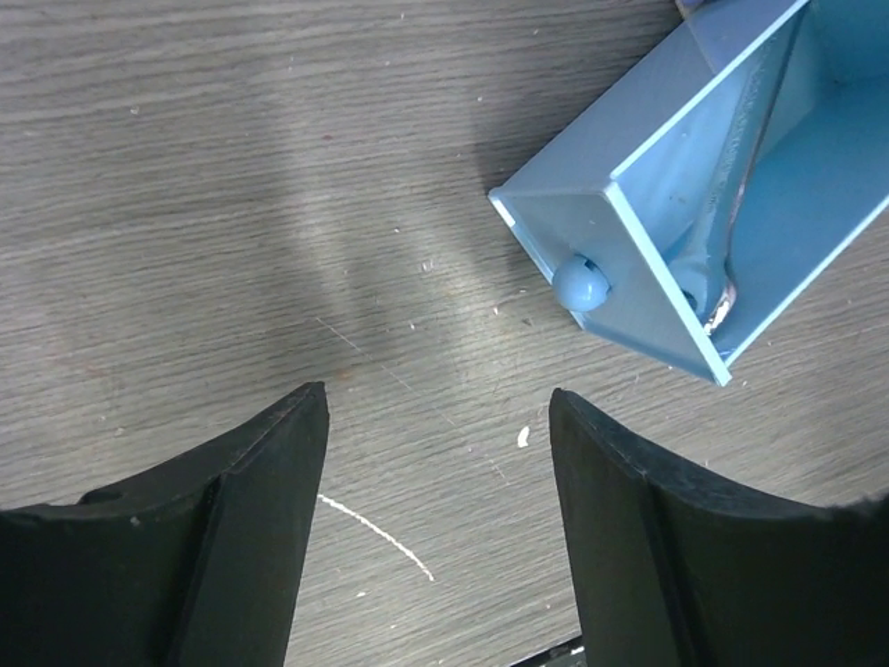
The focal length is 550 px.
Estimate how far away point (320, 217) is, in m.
0.186
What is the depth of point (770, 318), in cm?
16.9
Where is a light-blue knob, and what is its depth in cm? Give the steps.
Location: (581, 288)
Opposite edges: (559, 266), (598, 305)
Span in pixels = sqrt((598 - 559)^2 + (305 - 266)^2) = 55 px
True span: about 1.8 cm
Distance = focal length * true span / span in pixels = 550 * 1.8 / 55 = 18.0 cm
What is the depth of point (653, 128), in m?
0.144
